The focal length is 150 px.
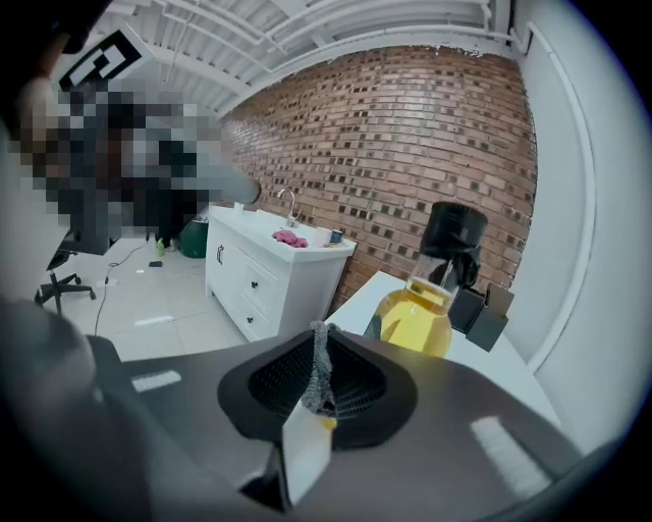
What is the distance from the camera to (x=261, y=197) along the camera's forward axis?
4.333 feet

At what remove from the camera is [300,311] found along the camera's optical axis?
26.78 inches

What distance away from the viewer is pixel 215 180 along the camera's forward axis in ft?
0.277

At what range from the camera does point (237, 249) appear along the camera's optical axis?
72.0 cm

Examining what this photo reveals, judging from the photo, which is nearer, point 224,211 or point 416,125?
point 416,125

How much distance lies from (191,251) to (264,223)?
140.3 cm

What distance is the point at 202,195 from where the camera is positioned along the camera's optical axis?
86 millimetres

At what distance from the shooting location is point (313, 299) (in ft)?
2.416

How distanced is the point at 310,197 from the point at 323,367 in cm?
104.9

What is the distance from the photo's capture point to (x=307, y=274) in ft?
1.963

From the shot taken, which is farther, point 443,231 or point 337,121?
point 337,121

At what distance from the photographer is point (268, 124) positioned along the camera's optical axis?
124.5cm

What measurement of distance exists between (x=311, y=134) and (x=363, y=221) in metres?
0.797

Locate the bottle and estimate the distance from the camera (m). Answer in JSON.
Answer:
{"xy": [429, 305], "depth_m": 0.074}

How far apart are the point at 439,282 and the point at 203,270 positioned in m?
1.990

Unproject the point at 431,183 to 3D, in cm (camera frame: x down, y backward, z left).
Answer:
(-35.6, -62.1, -52.6)

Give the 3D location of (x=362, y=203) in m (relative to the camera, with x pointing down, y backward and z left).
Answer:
(-0.296, -0.829, -0.217)
